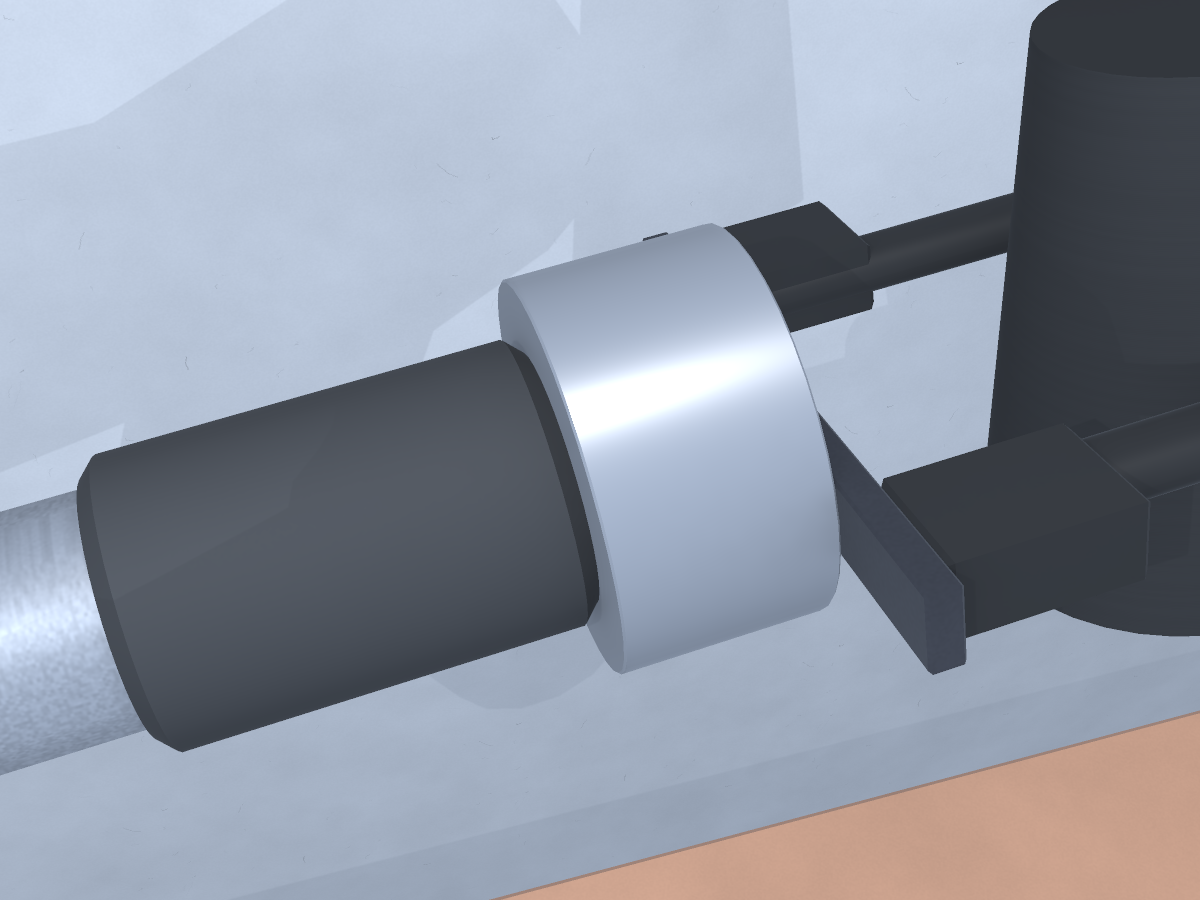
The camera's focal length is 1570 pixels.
### Estimate the distance from the camera to the point at (53,531).
The point at (53,531) has a depth from the camera of 24.0 cm.

### Estimate the distance from the camera to the point at (115,573).
The point at (115,573) has a depth from the camera of 23.1 cm.

### Estimate the distance from the camera to the point at (202,493).
The point at (202,493) has a depth from the camera of 23.6 cm.

### Estimate the distance from the camera to the point at (801,101).
The point at (801,101) has a depth from the camera of 49.6 cm.

### Estimate the distance from the camera to the point at (527,553).
The point at (527,553) has a depth from the camera of 24.1 cm.

### Estimate the distance from the camera to the point at (777,622).
The point at (777,622) has a depth from the camera of 26.1 cm.

